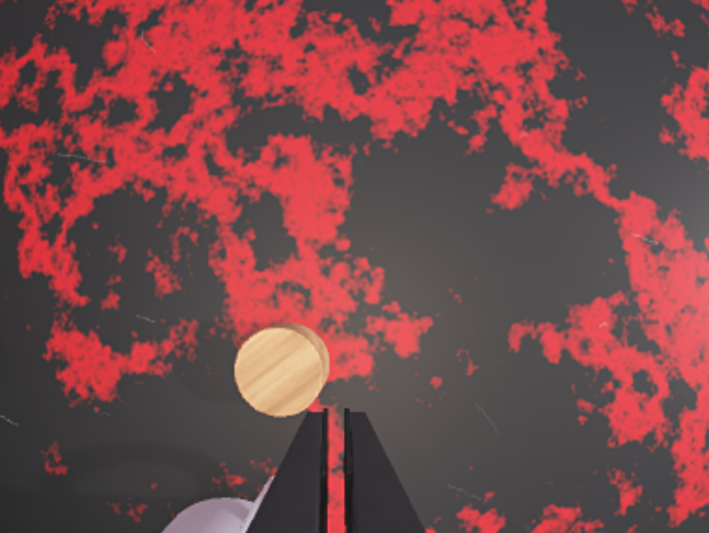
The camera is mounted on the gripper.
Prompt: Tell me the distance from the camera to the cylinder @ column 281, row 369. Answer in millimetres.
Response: 227 mm.

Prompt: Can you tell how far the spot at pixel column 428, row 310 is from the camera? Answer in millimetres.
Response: 248 mm.

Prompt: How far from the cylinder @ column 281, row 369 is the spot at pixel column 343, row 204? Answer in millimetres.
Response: 77 mm.

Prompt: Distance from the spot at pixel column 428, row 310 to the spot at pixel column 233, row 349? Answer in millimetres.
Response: 89 mm.

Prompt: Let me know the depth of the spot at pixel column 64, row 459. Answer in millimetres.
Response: 260 mm.

